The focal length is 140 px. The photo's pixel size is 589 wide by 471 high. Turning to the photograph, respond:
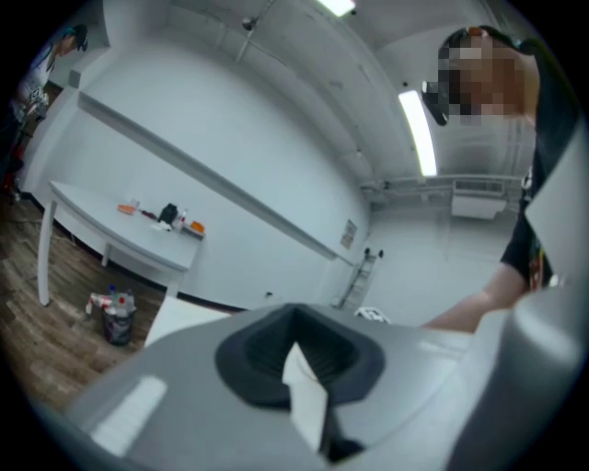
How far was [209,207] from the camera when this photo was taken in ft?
4.63

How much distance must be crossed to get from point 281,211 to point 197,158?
1.18 m

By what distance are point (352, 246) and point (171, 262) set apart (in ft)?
9.95

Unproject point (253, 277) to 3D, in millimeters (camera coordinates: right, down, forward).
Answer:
(-590, 575, 1824)

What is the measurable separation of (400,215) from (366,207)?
83.0 centimetres

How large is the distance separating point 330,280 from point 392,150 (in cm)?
271.4

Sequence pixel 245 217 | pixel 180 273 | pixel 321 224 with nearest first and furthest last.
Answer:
pixel 180 273, pixel 245 217, pixel 321 224

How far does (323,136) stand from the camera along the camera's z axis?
208.3 cm

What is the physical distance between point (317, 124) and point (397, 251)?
2.87 metres

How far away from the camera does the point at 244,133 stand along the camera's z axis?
1.40 m

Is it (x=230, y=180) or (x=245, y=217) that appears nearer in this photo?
(x=230, y=180)

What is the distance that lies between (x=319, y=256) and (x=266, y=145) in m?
1.97

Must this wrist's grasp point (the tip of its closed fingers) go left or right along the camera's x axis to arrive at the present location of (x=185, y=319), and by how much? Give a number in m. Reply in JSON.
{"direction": "left", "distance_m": 0.283}

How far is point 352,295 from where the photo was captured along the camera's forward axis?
2788 mm

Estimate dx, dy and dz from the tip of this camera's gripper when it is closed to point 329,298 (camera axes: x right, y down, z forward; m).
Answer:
(0.713, 1.297, 2.674)

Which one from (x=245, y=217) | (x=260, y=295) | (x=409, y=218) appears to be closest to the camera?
(x=245, y=217)

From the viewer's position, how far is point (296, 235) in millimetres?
2147

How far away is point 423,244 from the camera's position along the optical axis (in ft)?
7.14

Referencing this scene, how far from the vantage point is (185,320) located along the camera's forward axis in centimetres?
25.6

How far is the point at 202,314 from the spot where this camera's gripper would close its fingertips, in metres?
0.38

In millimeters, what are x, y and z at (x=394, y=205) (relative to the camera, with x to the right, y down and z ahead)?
(2414, -747, 2965)

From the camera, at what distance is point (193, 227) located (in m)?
1.26

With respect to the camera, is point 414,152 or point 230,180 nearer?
point 230,180

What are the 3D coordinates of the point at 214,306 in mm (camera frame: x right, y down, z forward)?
(-1064, 931, 1547)

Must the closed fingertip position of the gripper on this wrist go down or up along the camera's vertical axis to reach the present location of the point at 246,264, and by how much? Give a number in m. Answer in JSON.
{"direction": "down", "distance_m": 0.325}

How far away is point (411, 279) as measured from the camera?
2111mm

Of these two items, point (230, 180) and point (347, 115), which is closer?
point (230, 180)
